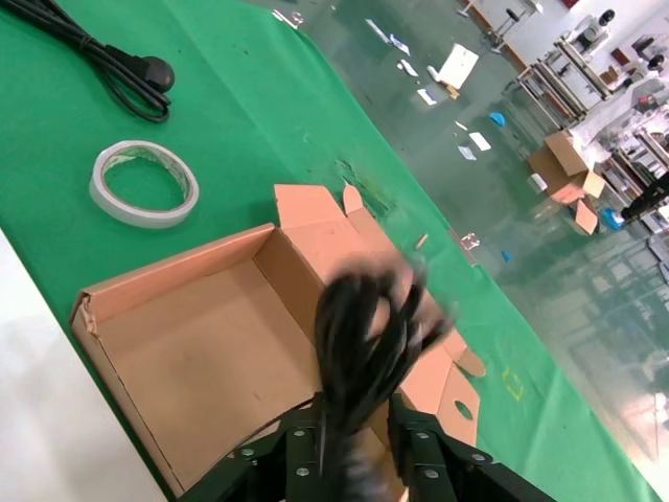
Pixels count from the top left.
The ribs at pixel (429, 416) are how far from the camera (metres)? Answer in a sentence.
No ribs in view, so I can't say.
Find an empty box. Give the pixel, then the depth in metres.
(200, 346), 0.33 m
Where along the depth axis is pixel (605, 256), counting from the camera (metres)? Answer in a sentence.
I'd say 3.95 m.
Pixel (503, 33) or pixel (123, 339), which one's closer? Answer in a sentence.
Pretty sure it's pixel (123, 339).
